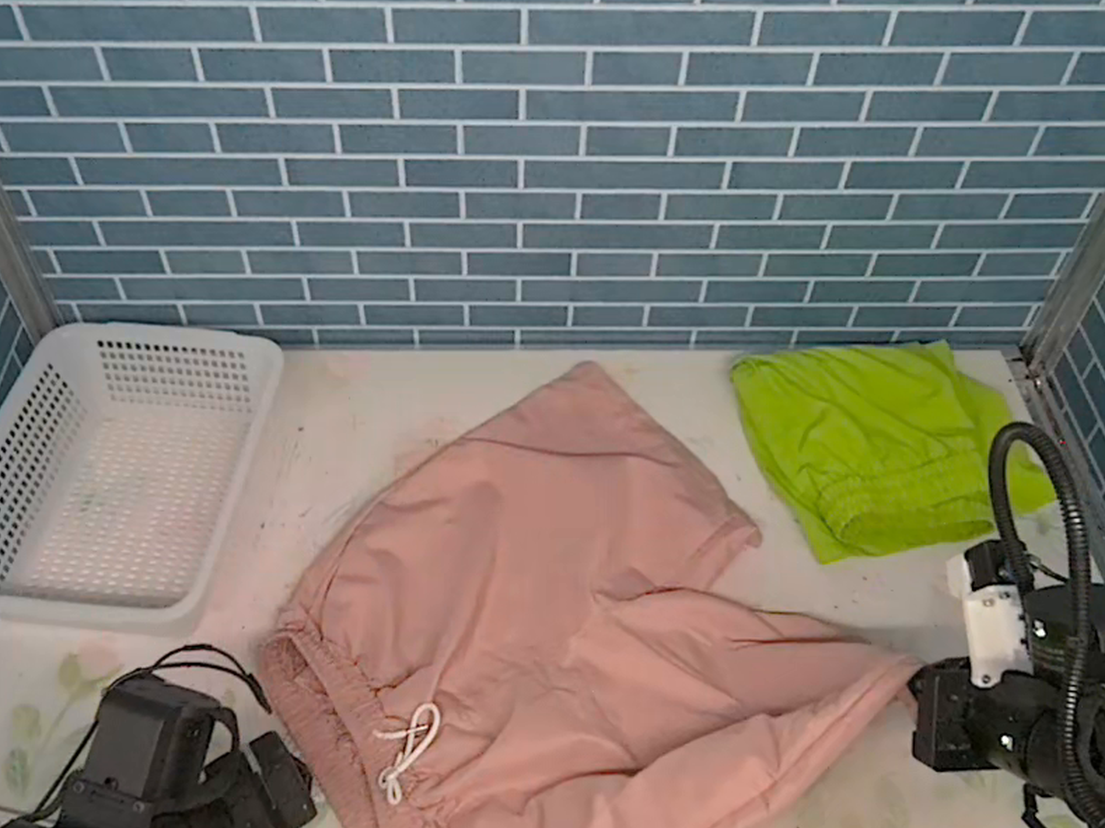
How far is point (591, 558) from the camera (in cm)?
103.6
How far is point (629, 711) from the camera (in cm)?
92.4
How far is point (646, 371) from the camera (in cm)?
124.5
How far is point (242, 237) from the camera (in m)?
1.162
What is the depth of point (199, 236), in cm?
116.9
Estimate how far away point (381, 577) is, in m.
1.013
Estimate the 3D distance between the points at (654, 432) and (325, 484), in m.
0.373
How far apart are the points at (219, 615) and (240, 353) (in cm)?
28.9
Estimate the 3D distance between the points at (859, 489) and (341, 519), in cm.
54.1
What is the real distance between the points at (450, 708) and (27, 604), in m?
0.384
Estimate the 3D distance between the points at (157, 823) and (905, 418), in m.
0.878
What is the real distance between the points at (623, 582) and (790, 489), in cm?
22.0
